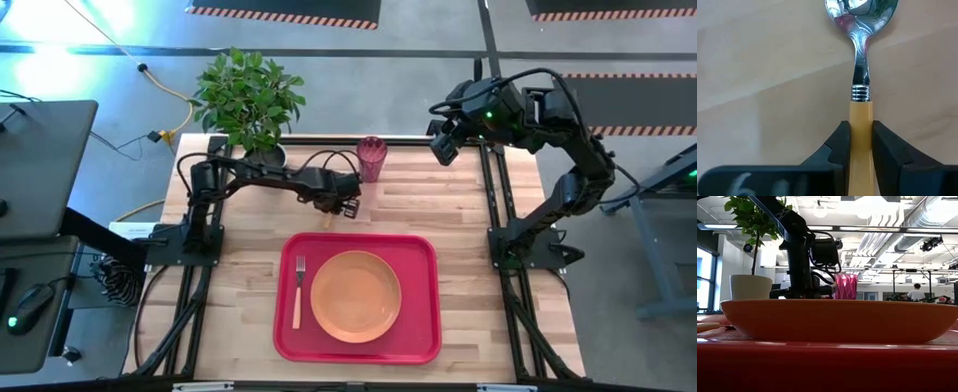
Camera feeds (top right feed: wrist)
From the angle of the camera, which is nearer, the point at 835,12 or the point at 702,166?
the point at 835,12

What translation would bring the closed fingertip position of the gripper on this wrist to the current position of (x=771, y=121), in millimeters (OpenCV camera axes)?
(-55, -6, 3)

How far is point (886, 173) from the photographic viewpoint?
7.1 centimetres

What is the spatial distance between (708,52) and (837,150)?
9.3 cm

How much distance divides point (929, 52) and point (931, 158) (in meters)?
0.065

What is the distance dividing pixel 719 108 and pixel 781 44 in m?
0.053

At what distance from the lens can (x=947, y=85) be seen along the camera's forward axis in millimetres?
100

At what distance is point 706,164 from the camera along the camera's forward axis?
11.6cm

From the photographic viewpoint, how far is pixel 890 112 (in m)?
0.102

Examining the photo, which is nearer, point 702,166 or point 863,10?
point 863,10

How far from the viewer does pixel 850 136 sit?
9.0cm

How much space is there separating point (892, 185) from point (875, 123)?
3.9 centimetres

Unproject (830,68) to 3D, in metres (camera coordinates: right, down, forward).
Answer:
(0.002, -0.017, 0.101)

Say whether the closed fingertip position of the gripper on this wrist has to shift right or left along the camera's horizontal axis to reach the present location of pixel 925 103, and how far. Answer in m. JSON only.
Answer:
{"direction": "right", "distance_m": 0.038}

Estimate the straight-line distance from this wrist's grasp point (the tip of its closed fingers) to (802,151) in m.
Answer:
0.039

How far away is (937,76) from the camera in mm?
99

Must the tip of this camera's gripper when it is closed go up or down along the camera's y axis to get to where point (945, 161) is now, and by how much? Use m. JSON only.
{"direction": "down", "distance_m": 0.022}

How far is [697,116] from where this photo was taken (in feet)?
0.370

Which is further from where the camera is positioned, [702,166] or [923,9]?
[702,166]

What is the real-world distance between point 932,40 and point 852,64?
0.159ft

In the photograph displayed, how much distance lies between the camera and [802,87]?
10.4cm

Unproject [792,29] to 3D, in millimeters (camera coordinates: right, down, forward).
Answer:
(-19, -38, 100)

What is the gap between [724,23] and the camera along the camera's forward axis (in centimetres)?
10.5

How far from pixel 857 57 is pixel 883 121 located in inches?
1.60

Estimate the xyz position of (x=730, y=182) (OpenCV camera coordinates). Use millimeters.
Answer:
(-20, 18, 39)
